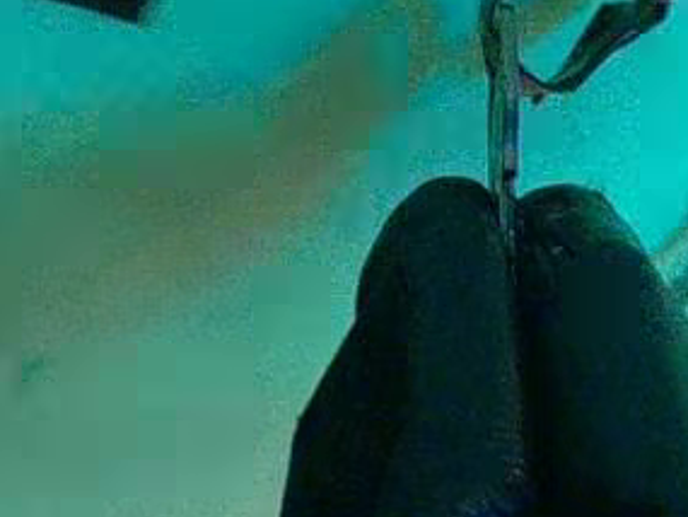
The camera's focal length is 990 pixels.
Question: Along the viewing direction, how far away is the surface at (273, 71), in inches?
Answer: About 3.9 in from the camera.

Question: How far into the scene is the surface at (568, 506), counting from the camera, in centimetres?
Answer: The camera is 6.4 cm from the surface at (568, 506).

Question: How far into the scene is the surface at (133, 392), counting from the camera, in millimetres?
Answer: Close to 133 mm.

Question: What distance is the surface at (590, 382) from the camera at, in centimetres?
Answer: Somewhere near 6.8 cm.

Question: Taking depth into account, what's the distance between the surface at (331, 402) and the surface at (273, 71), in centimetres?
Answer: Straight line: 3.8 cm.

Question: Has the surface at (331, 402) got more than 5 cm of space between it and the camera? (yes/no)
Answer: yes

